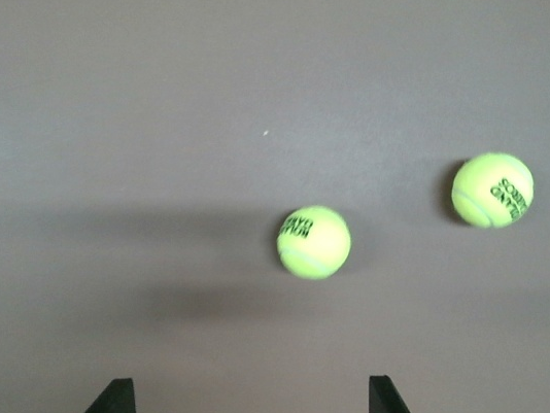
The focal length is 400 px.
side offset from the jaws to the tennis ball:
1.8 in right
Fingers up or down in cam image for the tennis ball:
Up
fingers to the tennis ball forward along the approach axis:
7.5 in
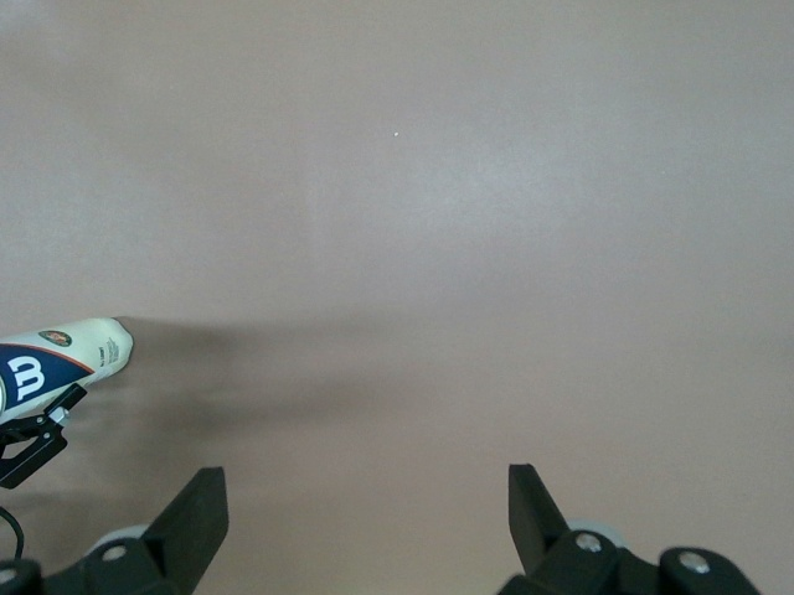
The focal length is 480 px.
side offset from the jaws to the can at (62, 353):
12.5 in left
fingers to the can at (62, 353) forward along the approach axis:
12.0 in
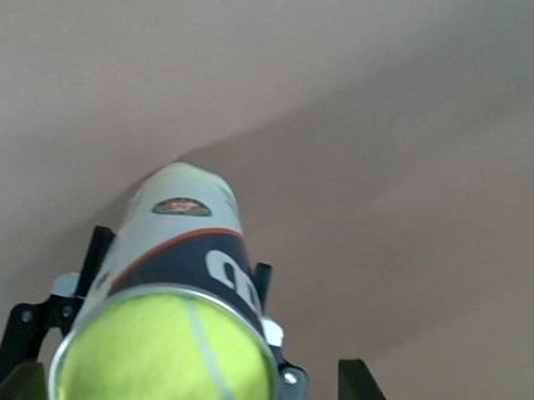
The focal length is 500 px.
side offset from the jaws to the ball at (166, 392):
0.3 in left
